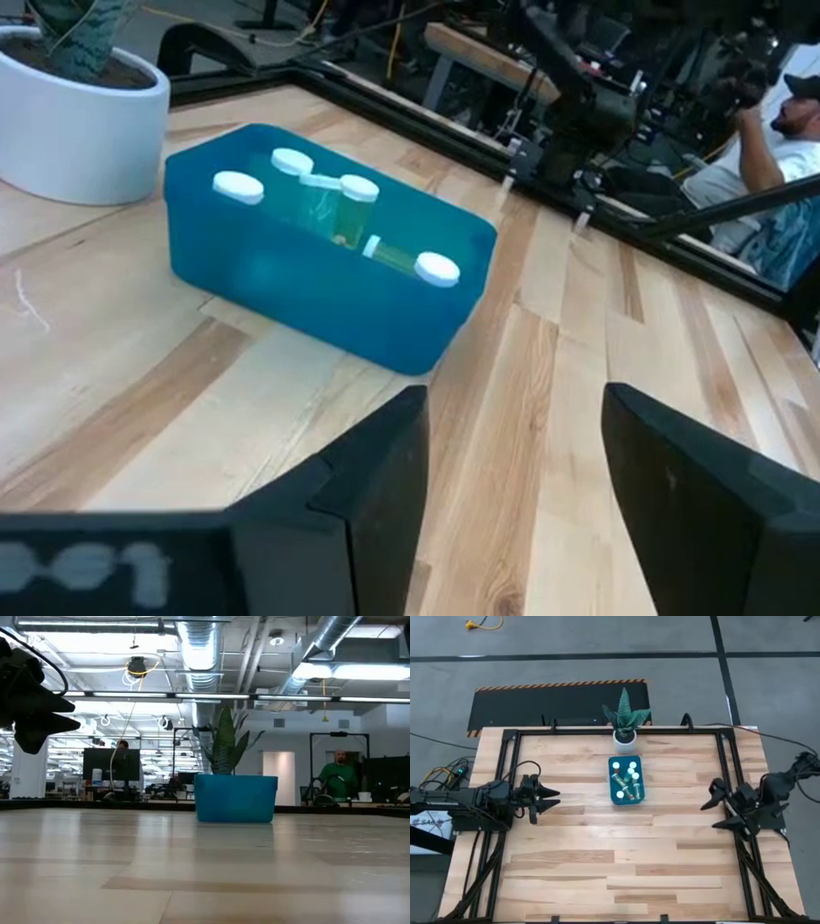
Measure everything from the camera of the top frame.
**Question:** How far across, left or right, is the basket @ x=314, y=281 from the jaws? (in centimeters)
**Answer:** left: 10.0 cm

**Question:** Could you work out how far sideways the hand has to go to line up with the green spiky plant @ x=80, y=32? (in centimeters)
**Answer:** left: 23.3 cm

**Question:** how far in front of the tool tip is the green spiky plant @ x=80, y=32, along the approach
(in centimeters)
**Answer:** 24.8 cm

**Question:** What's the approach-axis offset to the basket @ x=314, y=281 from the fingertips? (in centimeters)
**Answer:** 20.2 cm

